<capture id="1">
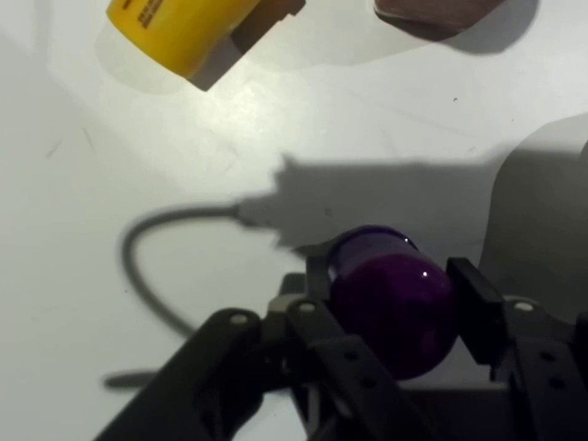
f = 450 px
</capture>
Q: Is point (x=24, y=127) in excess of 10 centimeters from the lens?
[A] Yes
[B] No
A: A
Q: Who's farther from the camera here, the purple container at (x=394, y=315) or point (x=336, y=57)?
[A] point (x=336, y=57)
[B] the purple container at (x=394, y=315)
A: A
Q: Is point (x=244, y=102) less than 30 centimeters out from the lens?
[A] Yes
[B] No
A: A
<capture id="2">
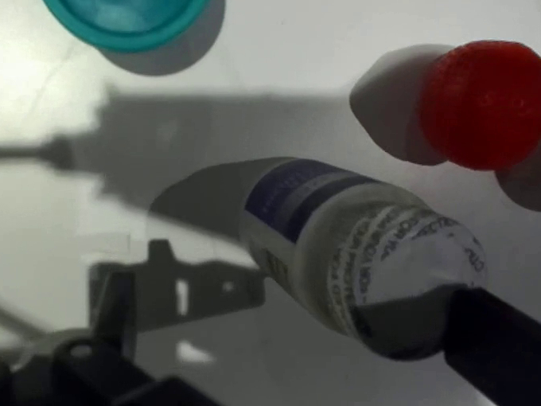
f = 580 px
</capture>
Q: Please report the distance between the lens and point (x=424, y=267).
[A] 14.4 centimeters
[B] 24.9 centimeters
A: A
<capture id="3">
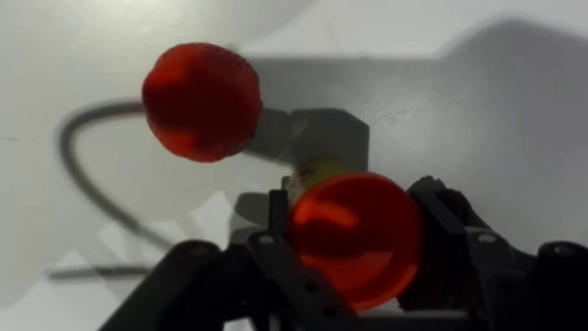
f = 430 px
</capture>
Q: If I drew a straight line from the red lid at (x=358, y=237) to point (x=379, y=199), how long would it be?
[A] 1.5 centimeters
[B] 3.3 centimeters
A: A
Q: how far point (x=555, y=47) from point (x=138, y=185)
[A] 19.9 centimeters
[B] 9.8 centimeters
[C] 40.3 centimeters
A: A
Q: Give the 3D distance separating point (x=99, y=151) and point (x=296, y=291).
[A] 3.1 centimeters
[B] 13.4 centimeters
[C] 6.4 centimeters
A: B
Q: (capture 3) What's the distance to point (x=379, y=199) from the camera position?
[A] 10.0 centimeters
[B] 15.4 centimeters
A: B
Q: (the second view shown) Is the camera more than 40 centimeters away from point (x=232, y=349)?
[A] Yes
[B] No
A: B
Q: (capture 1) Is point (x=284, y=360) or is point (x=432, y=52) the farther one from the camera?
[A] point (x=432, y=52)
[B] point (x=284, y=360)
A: A
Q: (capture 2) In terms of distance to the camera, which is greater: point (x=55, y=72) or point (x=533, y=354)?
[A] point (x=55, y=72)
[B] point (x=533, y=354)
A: A
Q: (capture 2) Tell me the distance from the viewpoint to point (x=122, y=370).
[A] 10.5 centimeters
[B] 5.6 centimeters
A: A
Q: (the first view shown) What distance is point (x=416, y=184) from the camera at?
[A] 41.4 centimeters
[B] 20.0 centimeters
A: B
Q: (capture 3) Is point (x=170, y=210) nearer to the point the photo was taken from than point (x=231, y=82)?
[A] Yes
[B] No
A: B
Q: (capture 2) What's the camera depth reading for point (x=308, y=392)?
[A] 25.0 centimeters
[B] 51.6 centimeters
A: A
